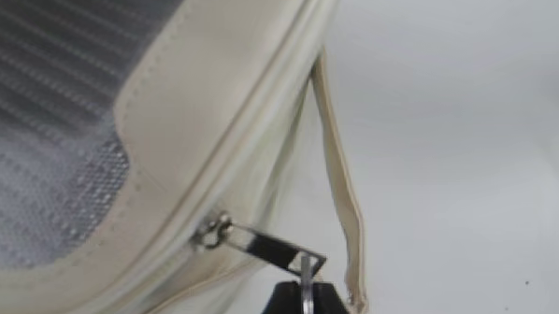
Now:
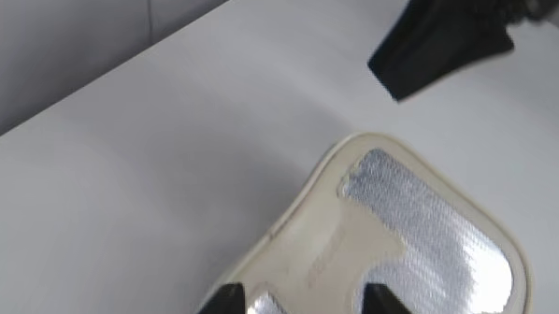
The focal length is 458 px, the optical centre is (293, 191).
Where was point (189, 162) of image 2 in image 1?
out of view
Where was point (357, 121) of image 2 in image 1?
out of view
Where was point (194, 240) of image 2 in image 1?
out of view
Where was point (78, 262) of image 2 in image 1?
out of view
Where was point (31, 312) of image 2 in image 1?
out of view
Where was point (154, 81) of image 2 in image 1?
out of view
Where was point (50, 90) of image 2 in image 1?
out of view
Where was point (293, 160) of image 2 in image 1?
out of view
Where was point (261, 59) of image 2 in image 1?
out of view
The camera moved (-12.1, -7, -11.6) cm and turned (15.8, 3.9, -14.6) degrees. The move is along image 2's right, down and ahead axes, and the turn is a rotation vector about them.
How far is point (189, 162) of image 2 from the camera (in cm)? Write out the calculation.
In image 1: out of view, so can't triangulate
Estimated depth ≈ 43.0 cm
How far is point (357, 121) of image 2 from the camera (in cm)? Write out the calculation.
In image 1: out of view, so can't triangulate
Estimated depth ≈ 49.5 cm
